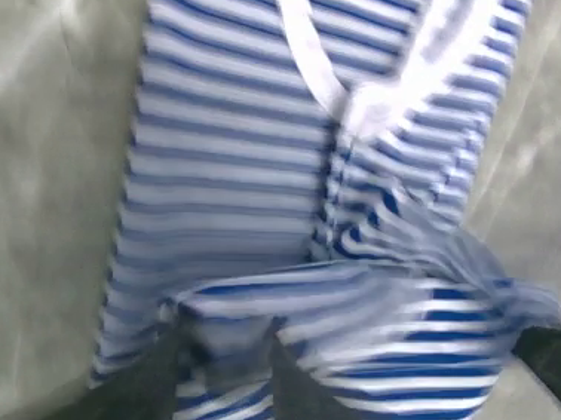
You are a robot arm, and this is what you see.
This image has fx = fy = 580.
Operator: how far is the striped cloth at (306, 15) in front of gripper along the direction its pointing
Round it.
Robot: 0.13 m
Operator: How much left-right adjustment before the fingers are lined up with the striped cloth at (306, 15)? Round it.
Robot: 0.03 m right
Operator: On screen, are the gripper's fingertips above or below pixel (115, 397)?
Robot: above
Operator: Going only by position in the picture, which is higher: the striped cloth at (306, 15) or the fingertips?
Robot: the striped cloth at (306, 15)
